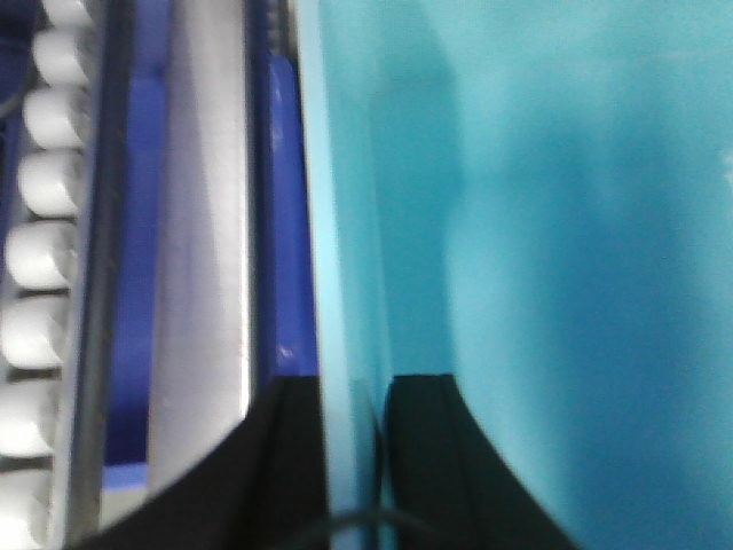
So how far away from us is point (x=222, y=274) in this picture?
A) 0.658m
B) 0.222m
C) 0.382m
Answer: B
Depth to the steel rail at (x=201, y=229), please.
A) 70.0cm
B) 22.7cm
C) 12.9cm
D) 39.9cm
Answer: B
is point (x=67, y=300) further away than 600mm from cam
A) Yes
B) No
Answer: B
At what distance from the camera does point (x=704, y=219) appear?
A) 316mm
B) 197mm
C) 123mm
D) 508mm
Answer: B
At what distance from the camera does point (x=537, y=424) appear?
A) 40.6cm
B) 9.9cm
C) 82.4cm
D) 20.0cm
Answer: D
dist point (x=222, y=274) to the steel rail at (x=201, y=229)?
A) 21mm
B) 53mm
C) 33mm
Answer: A
